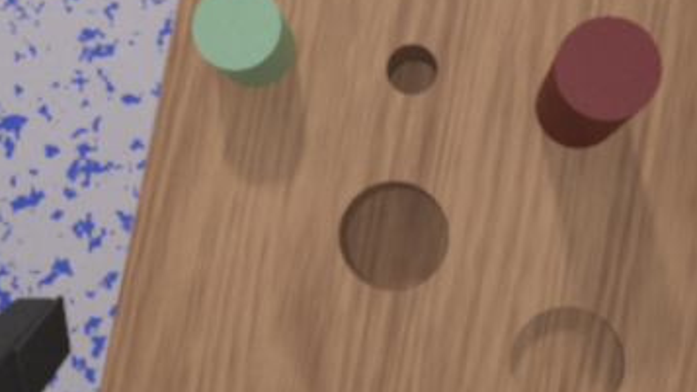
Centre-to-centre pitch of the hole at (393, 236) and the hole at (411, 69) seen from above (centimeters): 4
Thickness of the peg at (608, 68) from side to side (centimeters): 2
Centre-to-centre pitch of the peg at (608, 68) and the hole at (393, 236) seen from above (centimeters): 5
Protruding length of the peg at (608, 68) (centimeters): 4
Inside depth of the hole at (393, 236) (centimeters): 2
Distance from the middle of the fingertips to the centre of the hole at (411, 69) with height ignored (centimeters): 6
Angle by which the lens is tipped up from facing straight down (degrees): 9
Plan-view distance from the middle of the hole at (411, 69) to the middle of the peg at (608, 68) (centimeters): 4
